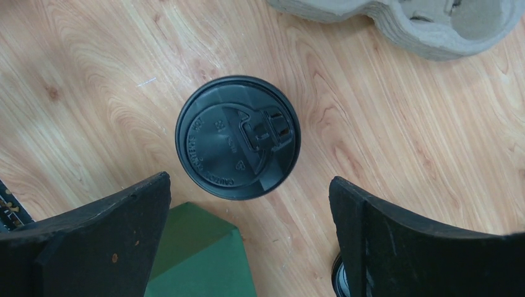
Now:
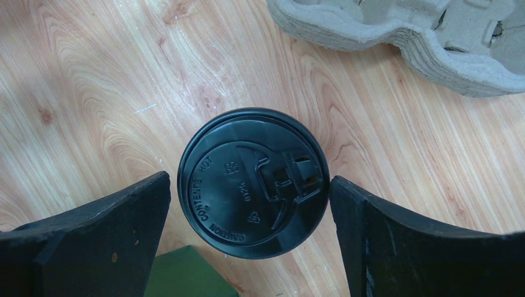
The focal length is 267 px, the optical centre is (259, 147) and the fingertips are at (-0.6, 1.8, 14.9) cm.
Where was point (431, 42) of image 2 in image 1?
[397, 13]
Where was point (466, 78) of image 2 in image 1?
[427, 44]
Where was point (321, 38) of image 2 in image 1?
[304, 11]
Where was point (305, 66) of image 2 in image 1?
[291, 37]
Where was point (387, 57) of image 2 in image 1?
[364, 27]
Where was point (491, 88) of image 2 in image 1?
[447, 52]
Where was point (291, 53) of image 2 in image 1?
[277, 26]
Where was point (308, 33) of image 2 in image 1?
[292, 7]
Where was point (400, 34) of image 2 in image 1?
[372, 6]
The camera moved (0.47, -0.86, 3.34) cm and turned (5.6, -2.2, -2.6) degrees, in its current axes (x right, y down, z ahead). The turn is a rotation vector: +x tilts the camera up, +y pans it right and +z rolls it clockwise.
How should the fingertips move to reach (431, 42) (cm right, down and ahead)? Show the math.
Match in image 1: (397, 13)
Lens distortion: small
With the camera's turn undone = (397, 13) rotated by (-5.6, 2.2, 2.6) degrees = (409, 48)
Shift in x = 409 - 431 = -22 px
Pixels from centre = 409 - 259 = 150 px
Depth = (focal length · move right - pixels from centre · move ahead) / shift = (267 · 0.47 - 150 · 3.34) / (-22) = (125.49 - 501) / (-22) = -375.51 / (-22) = 17.1 cm
Right of the camera ≈ 11.2 cm
Down from the camera ≈ -6.8 cm
Offset = (right, down, depth) - fingertips = (11.2, -6.8, 17.1) - (-0.6, 1.8, 14.9) = (11.8, -8.6, 2.2) cm
Between the fingers? no
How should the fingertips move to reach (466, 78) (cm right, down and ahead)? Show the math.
Match in image 1: (427, 44)
Lens distortion: small
With the camera's turn undone = (427, 44) rotated by (-5.6, 2.2, 2.6) degrees = (440, 79)
Shift in x = 440 - 466 = -26 px
Pixels from centre = 440 - 259 = 181 px
Depth = (focal length · move right - pixels from centre · move ahead) / shift = (267 · 0.47 - 181 · 3.34) / (-26) = (125.49 - 604.54) / (-26) = -479.05 / (-26) = 18.4 cm
Right of the camera ≈ 14.5 cm
Down from the camera ≈ -4.8 cm
Offset = (right, down, depth) - fingertips = (14.5, -4.8, 18.4) - (-0.6, 1.8, 14.9) = (15.1, -6.6, 3.5) cm
Between the fingers? no
